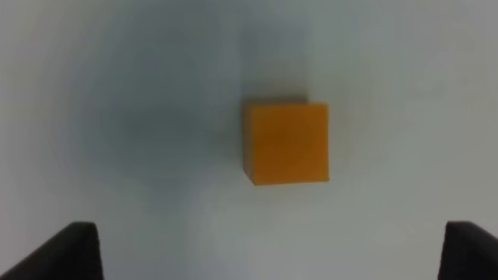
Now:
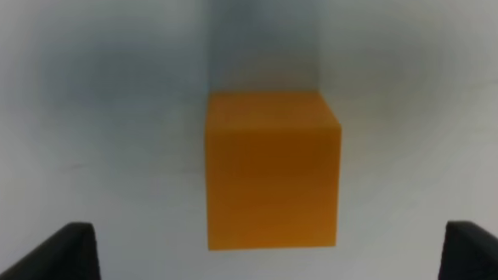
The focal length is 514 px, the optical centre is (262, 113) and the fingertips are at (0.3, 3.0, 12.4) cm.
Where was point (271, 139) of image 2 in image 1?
[286, 111]
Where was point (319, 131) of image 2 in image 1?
[315, 107]
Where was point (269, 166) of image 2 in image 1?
[285, 129]
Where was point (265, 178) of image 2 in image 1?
[283, 137]
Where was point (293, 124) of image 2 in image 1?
[298, 104]
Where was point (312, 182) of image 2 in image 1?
[311, 137]
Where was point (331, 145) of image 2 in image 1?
[322, 115]
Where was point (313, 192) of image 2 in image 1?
[311, 144]
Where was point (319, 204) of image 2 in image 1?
[316, 151]
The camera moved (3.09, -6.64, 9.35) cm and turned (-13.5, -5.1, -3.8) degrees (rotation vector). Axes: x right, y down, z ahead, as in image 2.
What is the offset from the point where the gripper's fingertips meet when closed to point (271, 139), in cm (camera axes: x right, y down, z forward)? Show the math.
In image 1: (286, 111)
Lens distortion: small
With the camera's turn undone = (286, 111) rotated by (13.5, 5.1, 3.8) degrees = (338, -10)
Parallax in y = -10 - 139 = -149 px
Pixels from centre = -10 - 113 = -123 px
Depth = (focal length · move down - pixels from centre · move ahead) / parallax = (514 · (-6.64) - (-123) · 9.35) / (-149) = (-3412.96 - (-1150.05)) / (-149) = -2262.91 / (-149) = 15.2 cm
Right of the camera = (x - centre x) · depth / focal length = (271 - 262) · 15.2 / 514 = 0.3 cm
Down from the camera = (y - centre y) · depth / focal length = (139 - 113) · 15.2 / 514 = 0.8 cm
Offset = (right, down, depth) - fingertips = (0.3, 0.8, 15.2) - (0.3, 3.0, 12.4) = (0.0, -2.2, 2.8) cm
If I closed now, would that point be between the fingertips? no
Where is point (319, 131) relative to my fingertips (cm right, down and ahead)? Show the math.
In image 1: (315, 107)
Lens distortion: small
With the camera's turn undone = (315, 107) rotated by (13.5, 5.1, 3.8) degrees = (369, -12)
Parallax in y = -12 - 131 = -143 px
Pixels from centre = -12 - 113 = -125 px
Depth = (focal length · move down - pixels from centre · move ahead) / parallax = (514 · (-6.64) - (-125) · 9.35) / (-143) = (-3412.96 - (-1168.75)) / (-143) = -2244.21 / (-143) = 15.7 cm
Right of the camera = (x - centre x) · depth / focal length = (319 - 262) · 15.7 / 514 = 1.7 cm
Down from the camera = (y - centre y) · depth / focal length = (131 - 113) · 15.7 / 514 = 0.5 cm
Offset = (right, down, depth) - fingertips = (1.7, 0.5, 15.7) - (0.3, 3.0, 12.4) = (1.4, -2.5, 3.3) cm
If I closed now, would that point be between the fingertips? no
